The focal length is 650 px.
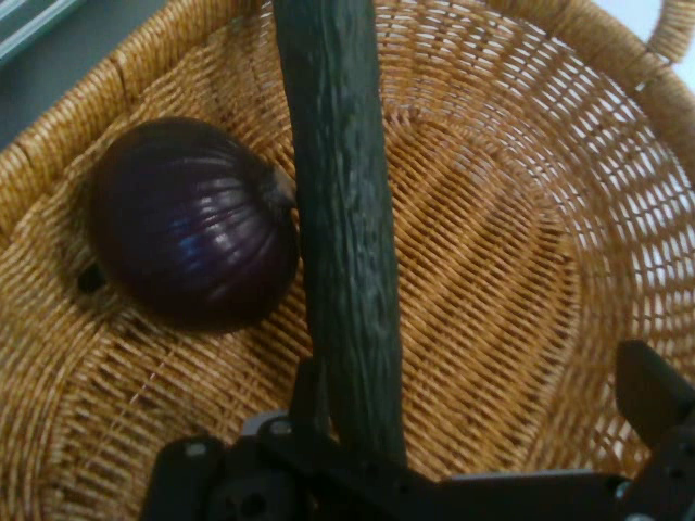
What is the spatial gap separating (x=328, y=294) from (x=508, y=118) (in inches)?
7.07

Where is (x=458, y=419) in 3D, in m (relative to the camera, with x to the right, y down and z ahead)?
(0.047, 0.069, 0.283)

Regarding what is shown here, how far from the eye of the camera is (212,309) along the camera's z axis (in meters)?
0.23

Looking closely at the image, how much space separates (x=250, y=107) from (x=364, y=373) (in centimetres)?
15.7

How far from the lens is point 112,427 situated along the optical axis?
0.836 ft

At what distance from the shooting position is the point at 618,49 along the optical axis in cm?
30.5

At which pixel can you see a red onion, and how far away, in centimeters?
(190, 224), 21.9 centimeters

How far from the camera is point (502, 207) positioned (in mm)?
333

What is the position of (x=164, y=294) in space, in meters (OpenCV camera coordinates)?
(-0.062, 0.012, 0.222)

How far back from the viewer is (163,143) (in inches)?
8.94

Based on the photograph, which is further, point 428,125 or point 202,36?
point 428,125

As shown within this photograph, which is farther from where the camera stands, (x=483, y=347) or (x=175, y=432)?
(x=483, y=347)

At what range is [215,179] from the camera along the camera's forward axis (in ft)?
0.74

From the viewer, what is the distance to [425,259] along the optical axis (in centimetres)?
31.1

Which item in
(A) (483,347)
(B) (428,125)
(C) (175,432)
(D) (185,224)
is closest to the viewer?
(D) (185,224)

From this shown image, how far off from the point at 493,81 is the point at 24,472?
0.914ft

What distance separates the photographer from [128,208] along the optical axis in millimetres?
219

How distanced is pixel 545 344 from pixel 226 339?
0.15 metres
